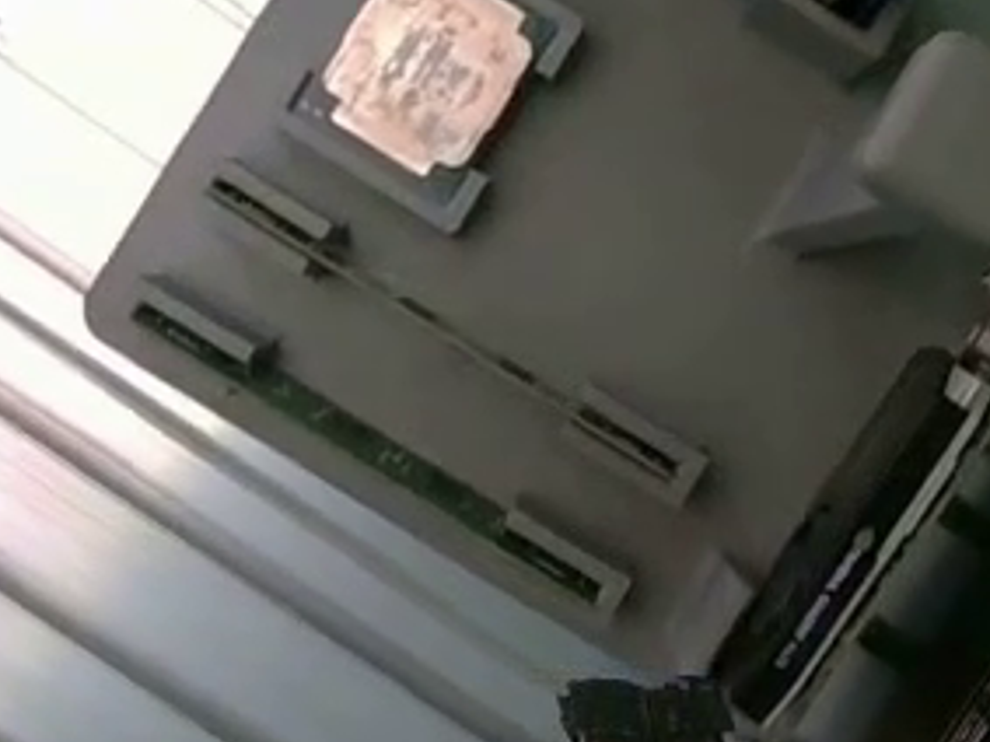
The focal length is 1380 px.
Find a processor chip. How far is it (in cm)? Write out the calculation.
Pixel: (428, 68)
Endpoints: (352, 21), (501, 112)
Apparent span = √((501 − 352)² + (112 − 21)²) = 175 px
Physical span ≈ 4.4 cm
Distance = focal length × physical span / apparent span = 1380 × 4.4 / 175 = 34.7 cm
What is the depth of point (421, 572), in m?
0.37
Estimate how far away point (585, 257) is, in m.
0.36
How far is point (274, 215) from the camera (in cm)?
34.4
